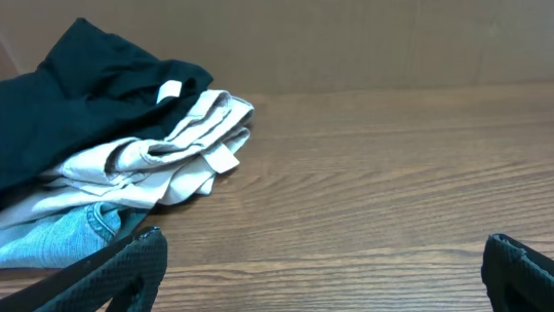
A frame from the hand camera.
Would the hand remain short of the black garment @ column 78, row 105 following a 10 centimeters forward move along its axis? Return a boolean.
True
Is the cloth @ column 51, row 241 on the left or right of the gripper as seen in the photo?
Left.
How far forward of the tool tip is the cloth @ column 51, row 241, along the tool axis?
13.0 centimeters.
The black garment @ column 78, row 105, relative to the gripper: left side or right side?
Left.
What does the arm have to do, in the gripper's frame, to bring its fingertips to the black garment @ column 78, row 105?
Left: 25.2 centimeters, down: 5.4 centimeters and forward: 23.9 centimeters.
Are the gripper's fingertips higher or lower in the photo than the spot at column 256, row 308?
Higher.
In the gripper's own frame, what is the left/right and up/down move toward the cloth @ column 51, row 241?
Left: 22.5 centimeters and down: 13.0 centimeters.
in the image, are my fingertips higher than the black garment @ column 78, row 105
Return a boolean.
False.
